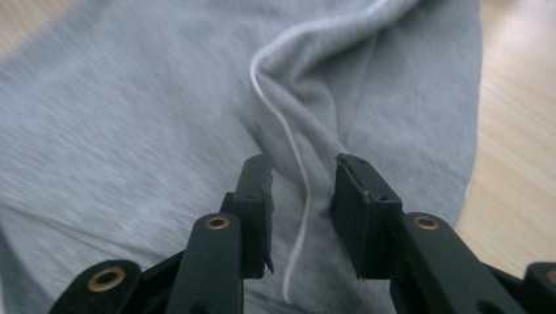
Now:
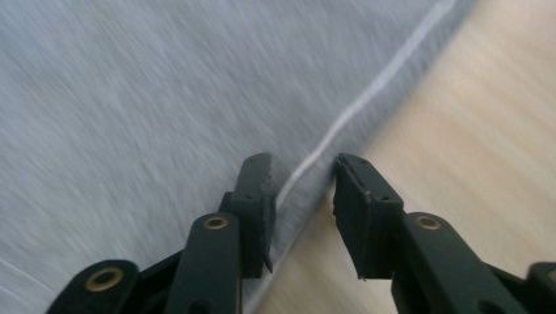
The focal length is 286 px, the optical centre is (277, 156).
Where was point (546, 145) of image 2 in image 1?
[542, 156]
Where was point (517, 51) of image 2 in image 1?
[508, 86]
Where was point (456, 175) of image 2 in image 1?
[471, 177]
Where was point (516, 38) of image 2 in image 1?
[505, 77]
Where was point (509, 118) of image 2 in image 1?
[509, 135]
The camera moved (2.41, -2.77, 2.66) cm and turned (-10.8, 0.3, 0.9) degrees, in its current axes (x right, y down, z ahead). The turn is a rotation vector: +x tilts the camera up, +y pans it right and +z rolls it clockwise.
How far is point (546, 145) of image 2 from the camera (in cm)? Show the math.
Match in image 1: (542, 156)
Lens distortion: small
Without the rotation = (542, 156) rotated by (10.8, -0.3, -0.9) degrees = (544, 97)
Parallax in y = 97 − 145 = -48 px
Pixels from centre = 97 − 156 = -59 px
Depth = (focal length × move down − pixels from centre × move ahead) ÷ parallax = (286 × (-2.77) − (-59) × 2.66) ÷ (-48) = (-792.22 − (-156.94)) ÷ (-48) = -635.28 ÷ (-48) = 13.2 cm
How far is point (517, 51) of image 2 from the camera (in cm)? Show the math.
Match in image 1: (508, 86)
Lens distortion: small
Without the rotation = (508, 86) rotated by (10.8, -0.3, -0.9) degrees = (520, 22)
Parallax in y = 22 − 51 = -29 px
Pixels from centre = 22 − 156 = -134 px
Depth = (focal length × move down − pixels from centre × move ahead) ÷ parallax = (286 × (-2.77) − (-134) × 2.66) ÷ (-29) = (-792.22 − (-356.44)) ÷ (-29) = -435.78 ÷ (-29) = 15.0 cm
